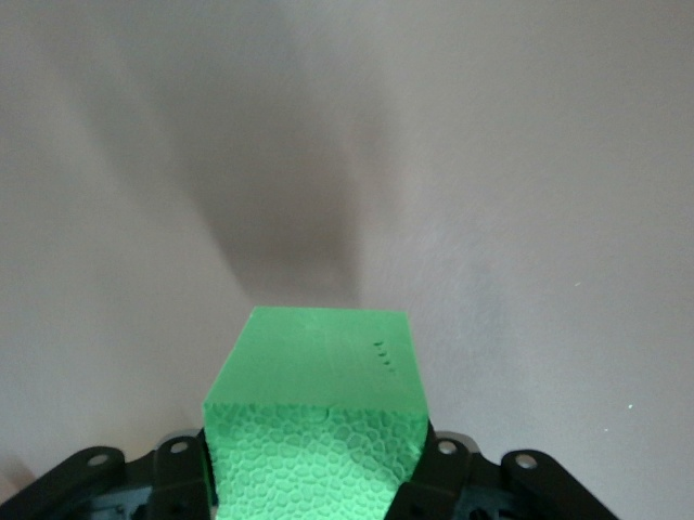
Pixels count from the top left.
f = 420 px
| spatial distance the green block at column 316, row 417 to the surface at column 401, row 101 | 153 mm. |
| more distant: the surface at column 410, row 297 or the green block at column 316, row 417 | The surface at column 410, row 297. |
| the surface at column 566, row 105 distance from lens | 200 mm. |
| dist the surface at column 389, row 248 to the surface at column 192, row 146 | 114 mm. |
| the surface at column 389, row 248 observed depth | 228 mm. |
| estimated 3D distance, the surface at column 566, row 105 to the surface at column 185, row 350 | 247 mm. |
